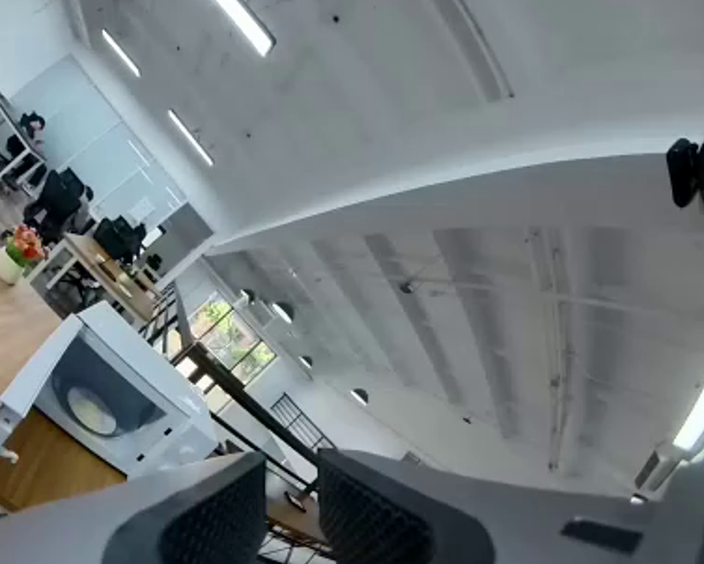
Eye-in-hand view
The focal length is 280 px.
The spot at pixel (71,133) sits 3.12 m from the camera.
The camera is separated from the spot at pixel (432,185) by 1.12 m.
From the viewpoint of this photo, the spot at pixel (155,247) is 4.48 m away.
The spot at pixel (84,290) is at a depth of 2.46 m.
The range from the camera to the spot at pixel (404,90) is 2.35 m.
